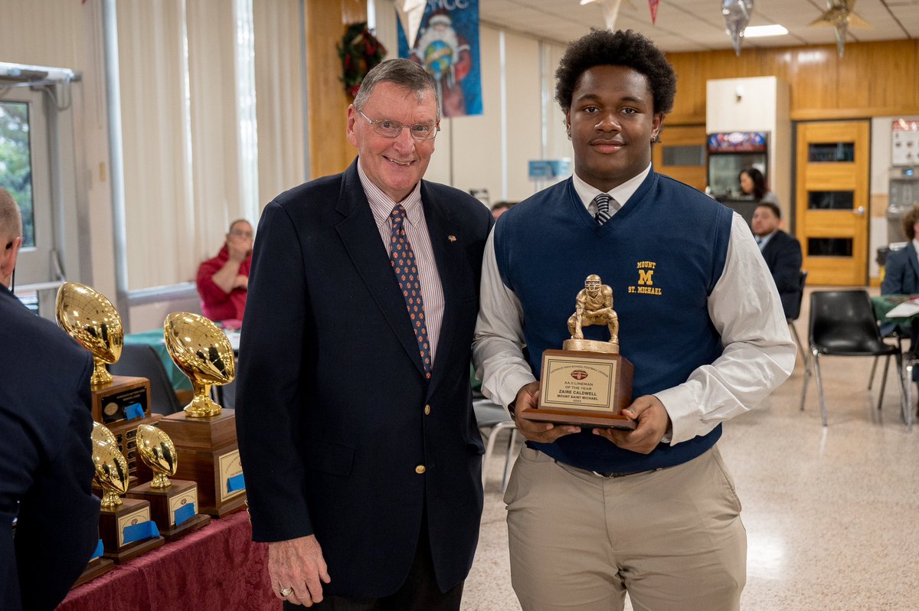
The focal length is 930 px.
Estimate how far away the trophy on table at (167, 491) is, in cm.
225.0
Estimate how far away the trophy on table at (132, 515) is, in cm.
210.9
